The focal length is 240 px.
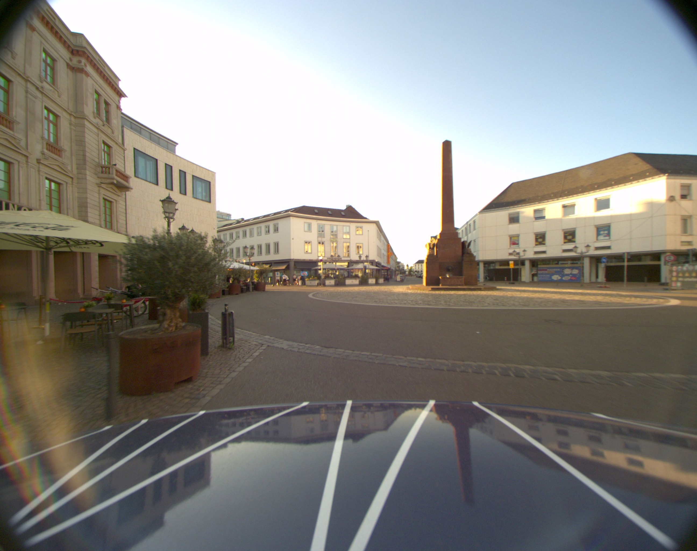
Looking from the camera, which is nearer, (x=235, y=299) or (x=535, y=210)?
(x=235, y=299)

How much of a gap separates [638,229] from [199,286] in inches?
1699

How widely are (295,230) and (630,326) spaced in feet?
123

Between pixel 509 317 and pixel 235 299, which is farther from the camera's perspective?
pixel 235 299

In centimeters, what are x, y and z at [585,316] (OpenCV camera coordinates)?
(759, 123, 791)

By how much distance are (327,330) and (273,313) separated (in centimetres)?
392

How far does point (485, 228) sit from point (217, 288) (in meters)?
44.3

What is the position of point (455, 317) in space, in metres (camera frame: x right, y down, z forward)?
(3.59, 1.33, 8.30)

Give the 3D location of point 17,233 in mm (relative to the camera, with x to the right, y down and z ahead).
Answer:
(-6356, -862, 4682)

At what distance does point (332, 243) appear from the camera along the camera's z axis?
42730 millimetres

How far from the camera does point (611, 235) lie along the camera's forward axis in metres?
30.0

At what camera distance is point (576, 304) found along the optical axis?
10.7m

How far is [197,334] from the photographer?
4504mm

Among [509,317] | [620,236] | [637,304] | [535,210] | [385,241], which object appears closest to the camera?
[509,317]

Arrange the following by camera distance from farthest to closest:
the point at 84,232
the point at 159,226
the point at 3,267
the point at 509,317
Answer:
the point at 159,226, the point at 3,267, the point at 509,317, the point at 84,232

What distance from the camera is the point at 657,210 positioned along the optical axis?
26.6 metres

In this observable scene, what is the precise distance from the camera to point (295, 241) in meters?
39.1

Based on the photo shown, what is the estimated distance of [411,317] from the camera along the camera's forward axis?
8.69 meters

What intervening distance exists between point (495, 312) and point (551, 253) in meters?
35.1

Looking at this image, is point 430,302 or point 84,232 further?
point 430,302

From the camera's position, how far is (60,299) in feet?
50.1

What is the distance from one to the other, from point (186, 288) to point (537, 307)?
11586 mm

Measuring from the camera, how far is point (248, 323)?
8511 mm
